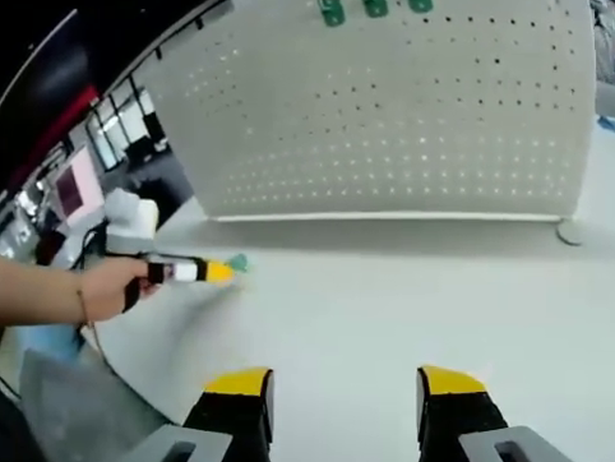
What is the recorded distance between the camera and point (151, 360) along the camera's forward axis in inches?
12.87

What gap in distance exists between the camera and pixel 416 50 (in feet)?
0.789

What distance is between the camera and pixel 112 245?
0.869 feet

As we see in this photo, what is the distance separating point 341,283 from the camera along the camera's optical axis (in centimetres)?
33.6

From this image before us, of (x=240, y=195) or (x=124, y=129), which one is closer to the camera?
(x=240, y=195)

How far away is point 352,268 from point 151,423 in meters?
0.358

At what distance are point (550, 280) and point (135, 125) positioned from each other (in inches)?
231.78

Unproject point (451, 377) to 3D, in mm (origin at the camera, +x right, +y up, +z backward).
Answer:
(51, -54, -78)

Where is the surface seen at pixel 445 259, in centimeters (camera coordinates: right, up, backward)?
(17.4, -3.6, -30.8)

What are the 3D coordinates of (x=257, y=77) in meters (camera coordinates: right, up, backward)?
(-0.078, 0.219, -0.339)

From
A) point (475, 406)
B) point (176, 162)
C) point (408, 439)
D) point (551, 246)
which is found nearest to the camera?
point (475, 406)

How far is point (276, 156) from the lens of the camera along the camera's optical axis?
0.421m

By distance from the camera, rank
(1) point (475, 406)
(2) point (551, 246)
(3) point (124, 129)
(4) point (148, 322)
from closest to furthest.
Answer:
(1) point (475, 406) < (2) point (551, 246) < (4) point (148, 322) < (3) point (124, 129)

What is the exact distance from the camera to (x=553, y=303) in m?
0.197

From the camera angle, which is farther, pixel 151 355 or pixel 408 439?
pixel 151 355

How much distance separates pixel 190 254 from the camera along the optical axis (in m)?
0.523

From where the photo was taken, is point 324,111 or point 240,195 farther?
point 240,195

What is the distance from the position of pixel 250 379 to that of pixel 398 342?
200 mm

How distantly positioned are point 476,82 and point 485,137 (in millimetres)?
73

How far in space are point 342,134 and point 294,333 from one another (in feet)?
0.867

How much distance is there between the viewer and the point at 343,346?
0.265m

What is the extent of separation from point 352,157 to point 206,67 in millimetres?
281

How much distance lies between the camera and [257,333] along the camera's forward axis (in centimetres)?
31.4
